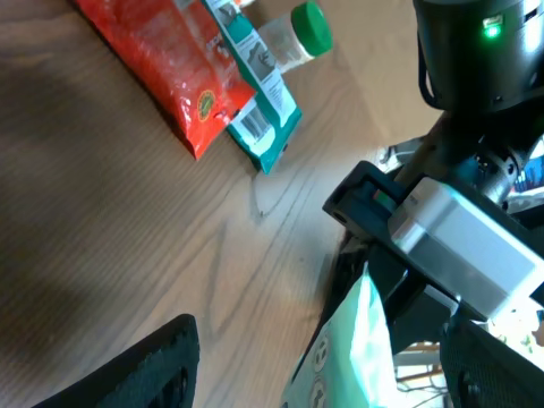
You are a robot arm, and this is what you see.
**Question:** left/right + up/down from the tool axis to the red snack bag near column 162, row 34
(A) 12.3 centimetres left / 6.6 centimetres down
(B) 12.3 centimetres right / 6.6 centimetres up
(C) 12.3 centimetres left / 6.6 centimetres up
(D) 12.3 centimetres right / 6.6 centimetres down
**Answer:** (C) 12.3 centimetres left / 6.6 centimetres up

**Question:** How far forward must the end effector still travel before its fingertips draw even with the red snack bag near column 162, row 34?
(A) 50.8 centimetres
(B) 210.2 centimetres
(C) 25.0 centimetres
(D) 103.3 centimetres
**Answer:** (C) 25.0 centimetres

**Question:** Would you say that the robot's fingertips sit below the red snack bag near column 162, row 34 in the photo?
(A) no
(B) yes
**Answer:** (B) yes

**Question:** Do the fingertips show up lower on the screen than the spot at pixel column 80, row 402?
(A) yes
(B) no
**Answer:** (B) no

